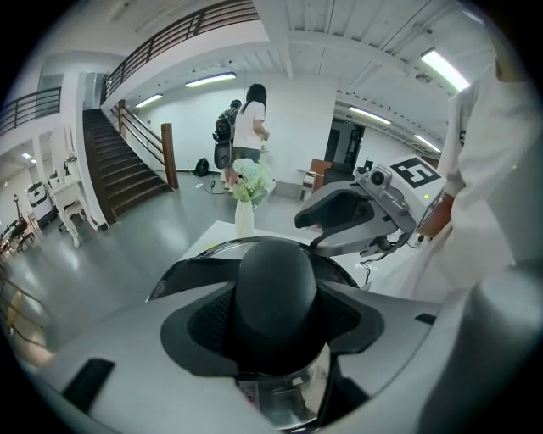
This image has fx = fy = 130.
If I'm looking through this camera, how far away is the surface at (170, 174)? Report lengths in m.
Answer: 2.03
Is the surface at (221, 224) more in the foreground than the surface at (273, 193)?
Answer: yes
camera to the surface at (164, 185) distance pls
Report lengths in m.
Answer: 2.08
